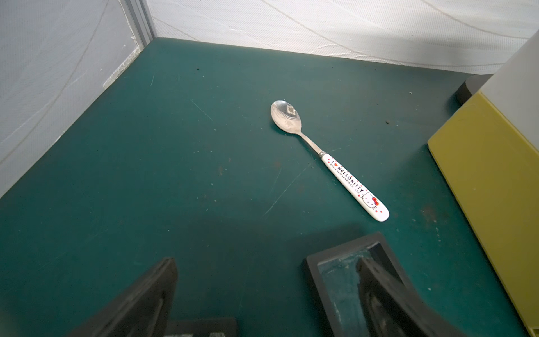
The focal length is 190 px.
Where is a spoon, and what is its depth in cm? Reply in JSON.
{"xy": [285, 116], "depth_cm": 23.2}
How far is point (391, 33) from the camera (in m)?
0.350
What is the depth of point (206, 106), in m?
0.256
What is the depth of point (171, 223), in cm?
16.3
